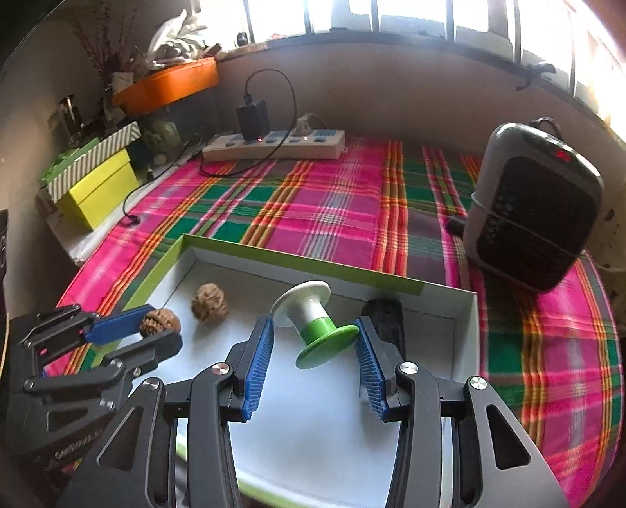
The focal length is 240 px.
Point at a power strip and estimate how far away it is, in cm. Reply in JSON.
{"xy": [324, 143], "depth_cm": 32.7}
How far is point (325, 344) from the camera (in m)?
0.10
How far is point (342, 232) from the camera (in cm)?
22.7
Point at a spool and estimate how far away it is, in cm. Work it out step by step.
Location: (298, 307)
Endpoints: (287, 290), (334, 357)
Size in the image = sqrt((334 - 287)^2 + (357 - 290)^2) = 82 px
Real size: about 3.8 cm
Depth = focal length * real size / size in the image = 240 * 3.8 / 82 = 11.1 cm
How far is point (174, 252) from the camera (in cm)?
19.0
